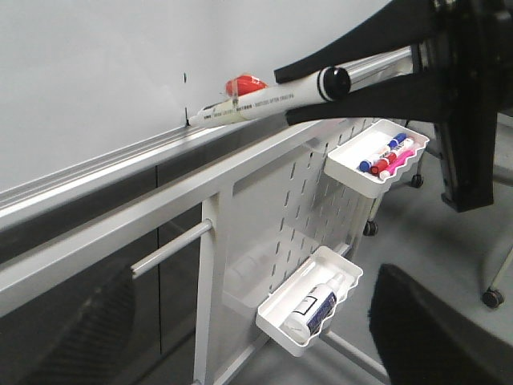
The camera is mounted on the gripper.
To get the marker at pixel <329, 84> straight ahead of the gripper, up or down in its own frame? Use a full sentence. To aim directly at the marker at pixel <329, 84>, the end effector must shift, in its own frame, up.
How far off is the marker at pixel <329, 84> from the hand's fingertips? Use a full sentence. The marker at pixel <329, 84> is located 10.3 cm from the end effector's fingertips.
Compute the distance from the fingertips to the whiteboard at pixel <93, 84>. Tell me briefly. Straight-line range from the fingertips to the whiteboard: 15.5 cm.
